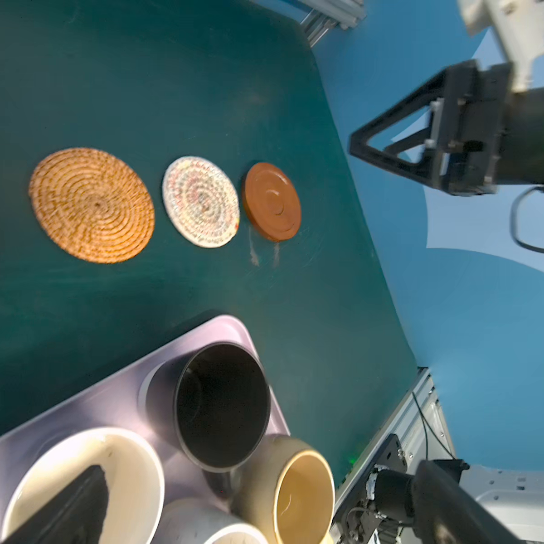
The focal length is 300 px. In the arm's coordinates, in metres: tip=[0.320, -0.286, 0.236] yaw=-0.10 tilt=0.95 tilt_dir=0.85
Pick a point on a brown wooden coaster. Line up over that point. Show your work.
Brown wooden coaster: pixel (270, 199)
Going straight down, the gripper lands at: (117, 430)
Gap right in the picture ≈ 0.197 m
Gap up in the picture ≈ 0.268 m
Picture right, in the arm's axes = (cos(yaw), sin(yaw)) = (cos(-0.10), sin(-0.10)) = (0.995, -0.100)
Picture up, in the arm's axes = (-sin(yaw), cos(yaw)) = (0.100, 0.995)
Move = gap right × picture right + gap up × picture up = 0.197 × (0.995, -0.100) + 0.268 × (0.100, 0.995) = (0.223, 0.247) m
Target = tip + move = (0.320, -0.286) + (0.223, 0.247) = (0.543, -0.039) m
Distance to move = √(0.223² + 0.247²) = 0.333 m
Lined up before the move (within 0.02 m)? 0.333 ≥ 0.02, so no
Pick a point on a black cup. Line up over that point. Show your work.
Black cup: pixel (207, 393)
Going straight down, the gripper lands at: (117, 430)
Gap right in the picture ≈ 0.100 m
Gap up in the picture ≈ 0.019 m
Picture right, in the arm's axes = (cos(yaw), sin(yaw)) = (cos(-0.10), sin(-0.10)) = (0.995, -0.100)
Picture up, in the arm's axes = (-sin(yaw), cos(yaw)) = (0.100, 0.995)
Move = gap right × picture right + gap up × picture up = 0.100 × (0.995, -0.100) + 0.019 × (0.100, 0.995) = (0.101, 0.009) m
Target = tip + move = (0.320, -0.286) + (0.101, 0.009) = (0.421, -0.277) m
Distance to move = √(0.101² + 0.009²) = 0.101 m
Lined up before the move (within 0.02 m)? 0.101 ≥ 0.02, so no
